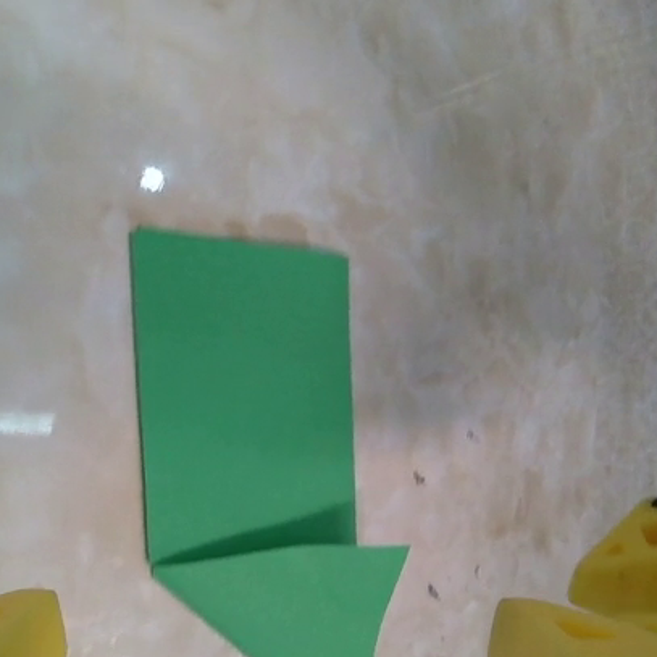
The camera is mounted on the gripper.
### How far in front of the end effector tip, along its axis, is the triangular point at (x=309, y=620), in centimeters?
Looking down the gripper's axis, the fingertips are behind the triangular point at (x=309, y=620) by 10.1 cm.

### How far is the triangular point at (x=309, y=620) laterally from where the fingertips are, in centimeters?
In the left-right direction, the triangular point at (x=309, y=620) is displaced from the claw by 1.1 cm right.

